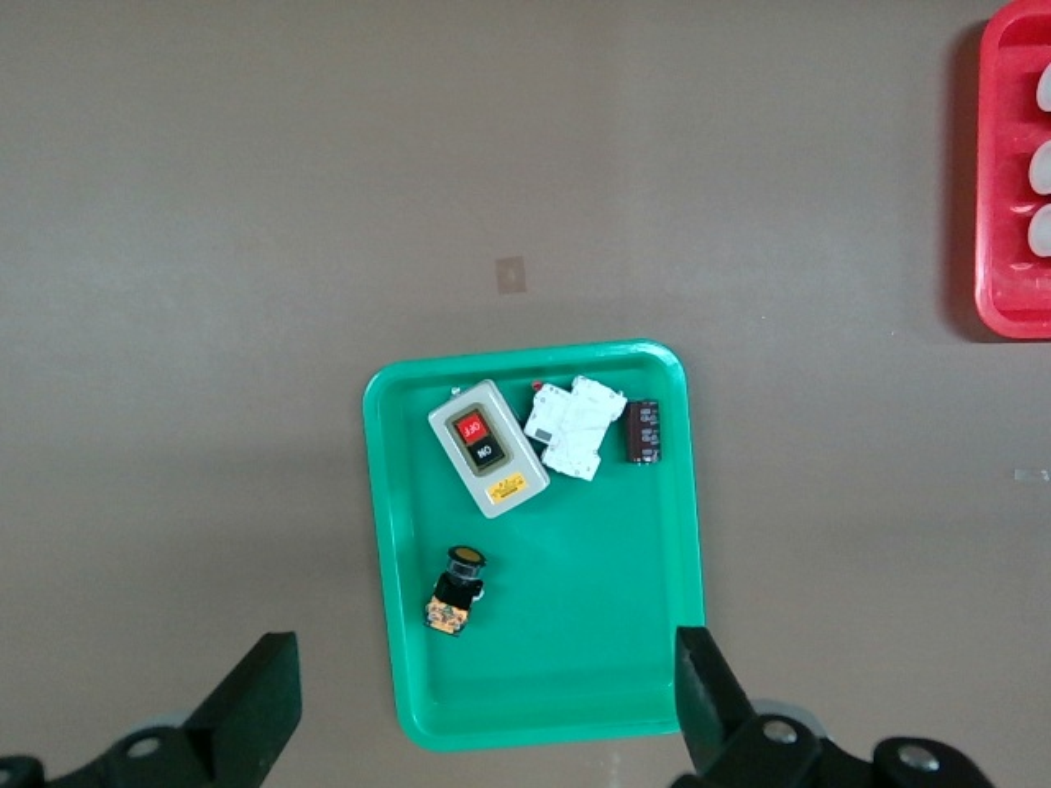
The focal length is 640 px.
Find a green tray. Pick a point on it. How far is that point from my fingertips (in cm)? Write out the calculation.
Where the fingertips would meet: at (490, 641), depth: about 16.4 cm
Green tray: at (564, 655), depth: about 55.6 cm
Ahead = object depth - fingertip depth = 55.6 - 16.4 = 39.2 cm
Right of the fingertips: about 4.0 cm
Down from the fingertips: about 16.1 cm
Total distance = sqrt(ahead^2 + right^2 + down^2) = sqrt(39.2^2 + 4.0^2 + 16.1^2) = 42.6 cm
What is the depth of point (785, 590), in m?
0.550
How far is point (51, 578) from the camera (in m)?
0.561
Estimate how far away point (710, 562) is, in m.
0.549
